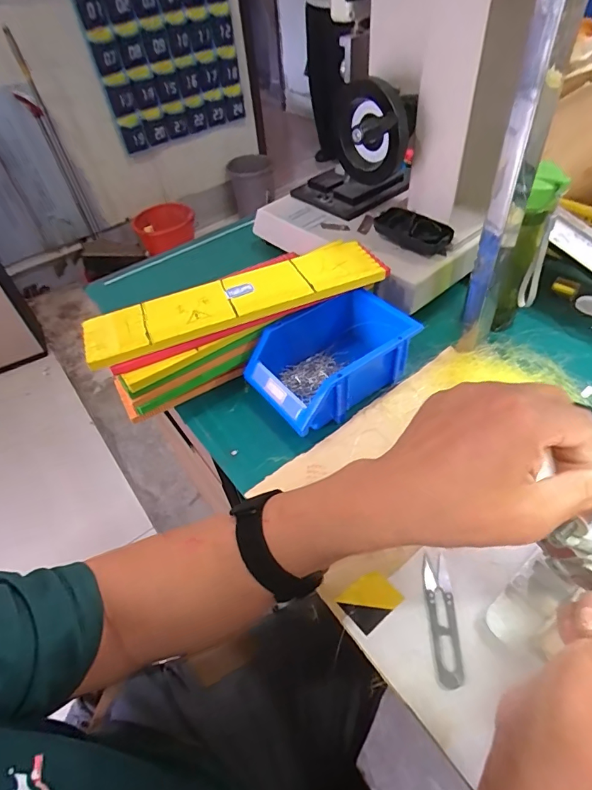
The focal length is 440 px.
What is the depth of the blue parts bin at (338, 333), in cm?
53.3
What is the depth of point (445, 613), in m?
0.363
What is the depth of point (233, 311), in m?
0.515
